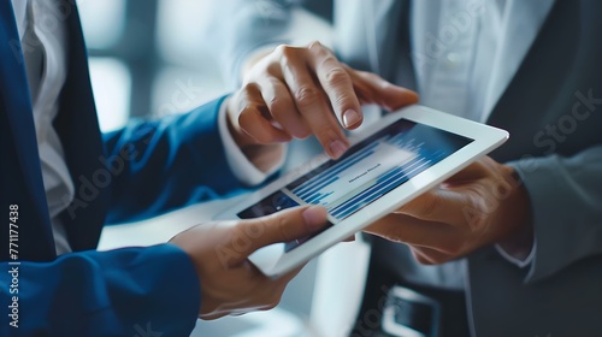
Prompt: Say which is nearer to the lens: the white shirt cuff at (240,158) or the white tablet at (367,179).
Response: the white tablet

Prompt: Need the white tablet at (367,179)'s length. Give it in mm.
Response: about 219mm

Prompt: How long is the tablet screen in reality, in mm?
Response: about 202mm

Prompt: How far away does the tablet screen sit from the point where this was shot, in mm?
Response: about 762mm

